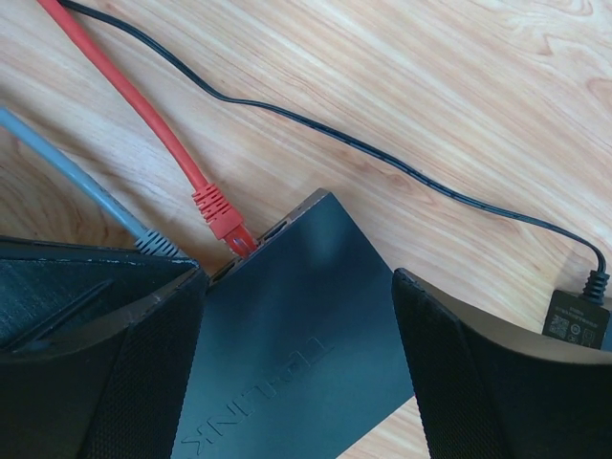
Between pixel (x=361, y=58) and pixel (x=431, y=379), the more distant from the lens is pixel (x=361, y=58).
The distance from the camera to pixel (x=526, y=310) is eight inches.
The z-distance from the camera to pixel (x=202, y=163) is six inches.
Pixel (x=67, y=107) is at a depth of six inches.
